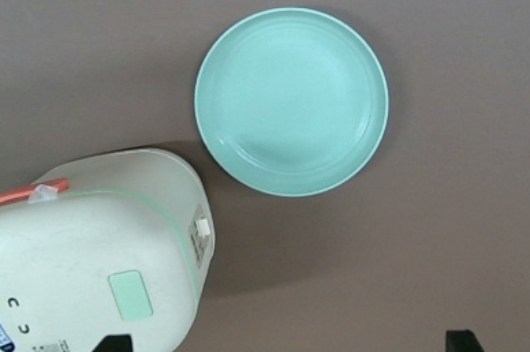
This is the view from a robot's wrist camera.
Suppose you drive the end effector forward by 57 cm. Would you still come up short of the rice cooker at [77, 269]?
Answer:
No.
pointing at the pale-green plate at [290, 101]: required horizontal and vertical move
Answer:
3.3 cm to the left, 4.7 cm up.
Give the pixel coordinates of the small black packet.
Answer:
Not in view.
